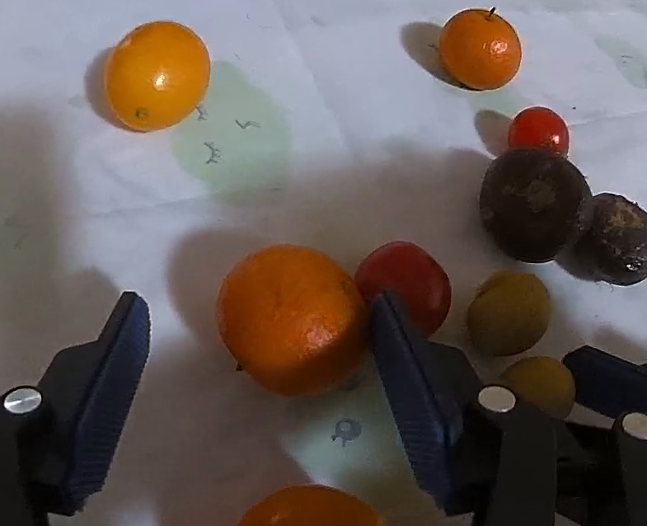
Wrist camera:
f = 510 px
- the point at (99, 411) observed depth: 81 mm
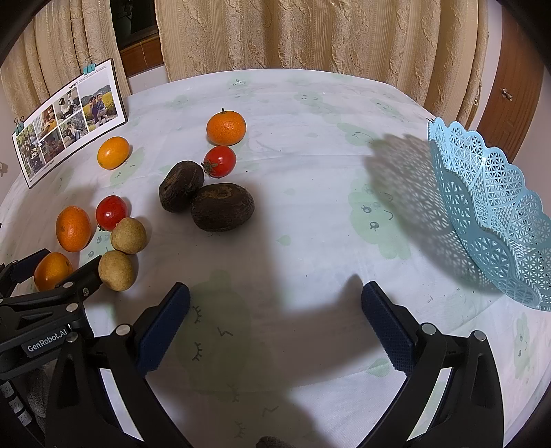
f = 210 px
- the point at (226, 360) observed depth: 90 mm
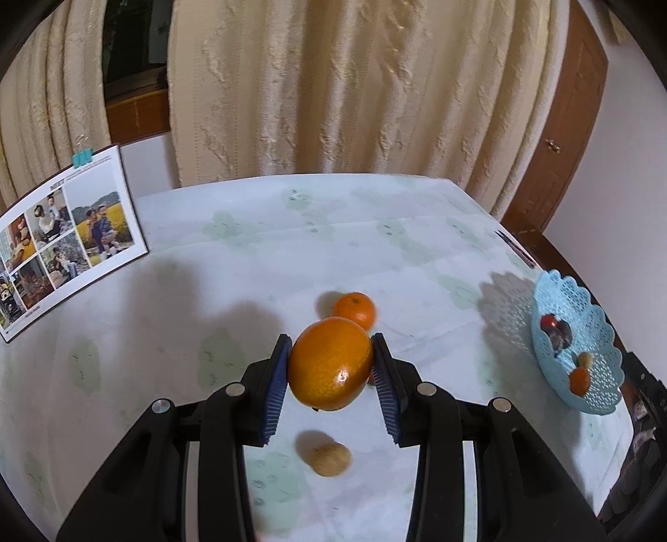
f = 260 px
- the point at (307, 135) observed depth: 550 mm
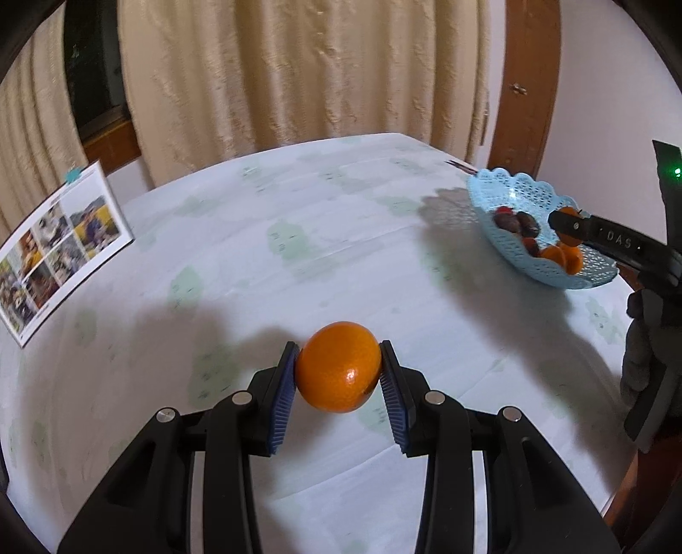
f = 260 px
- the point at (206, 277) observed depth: 241 mm
